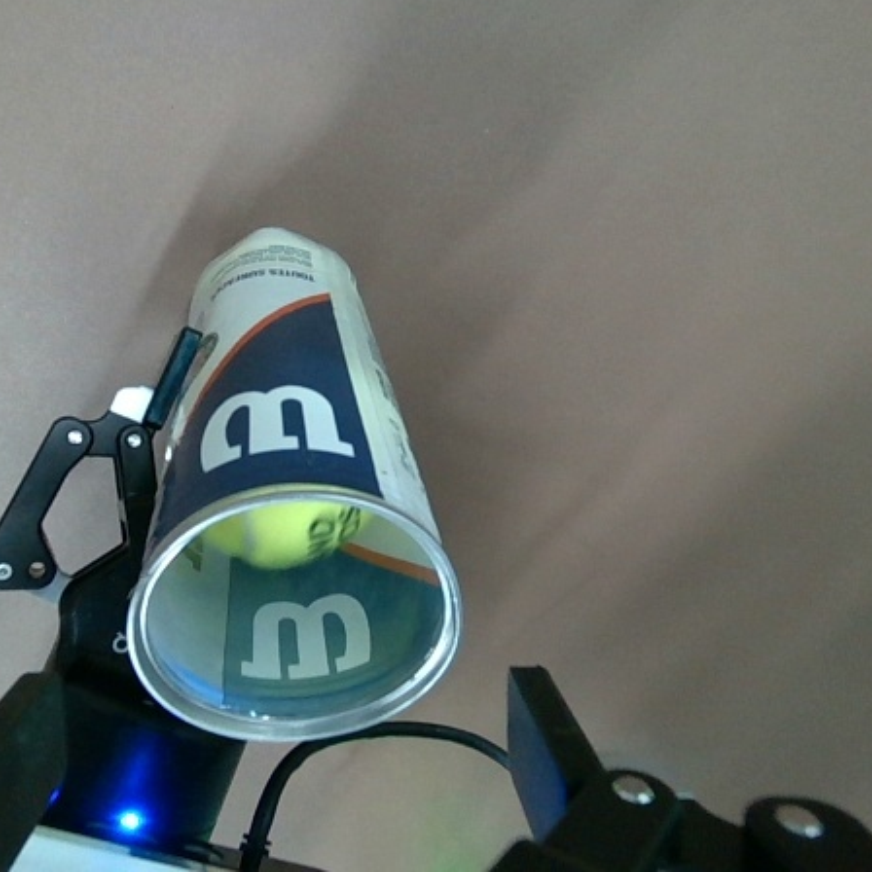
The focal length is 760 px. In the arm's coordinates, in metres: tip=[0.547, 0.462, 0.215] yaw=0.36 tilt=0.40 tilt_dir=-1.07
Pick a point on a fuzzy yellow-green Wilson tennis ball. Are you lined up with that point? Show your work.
Fuzzy yellow-green Wilson tennis ball: pixel (279, 536)
Spot straight below the gripper: (284, 532)
Offset right in the image ≈ -0.002 m
Offset up in the image ≈ -0.002 m
Image right, in the arm's axes = (cos(yaw), sin(yaw)) = (cos(0.36), sin(0.36)) = (0.936, 0.352)
Image up, in the arm's axes = (-sin(yaw), cos(yaw)) = (-0.352, 0.936)
Move = offset right × image right + offset up × image up = -0.002 × (0.936, 0.352) + (-0.002) × (-0.352, 0.936) = (-0.001, -0.003) m
Goal = tip + move = (0.547, 0.462) + (-0.001, -0.003) = (0.546, 0.459) m
Length of the move = √((-0.001)² + (-0.003)²) = 0.003 m
Lined up (within 0.02 m)? 0.003 < 0.02, so yes
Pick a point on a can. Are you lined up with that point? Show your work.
Can: pixel (296, 608)
Spot straight below the gripper: (284, 532)
Offset right in the image ≈ 0.002 m
Offset up in the image ≈ -0.018 m
Image right, in the arm's axes = (cos(yaw), sin(yaw)) = (cos(0.36), sin(0.36)) = (0.936, 0.352)
Image up, in the arm's axes = (-sin(yaw), cos(yaw)) = (-0.352, 0.936)
Move = offset right × image right + offset up × image up = 0.002 × (0.936, 0.352) + (-0.018) × (-0.352, 0.936) = (0.008, -0.016) m
Goal = tip + move = (0.547, 0.462) + (0.008, -0.016) = (0.555, 0.446) m
Length of the move = √(0.008² + (-0.016)²) = 0.018 m
Lined up (within 0.02 m)? 0.018 < 0.02, so yes
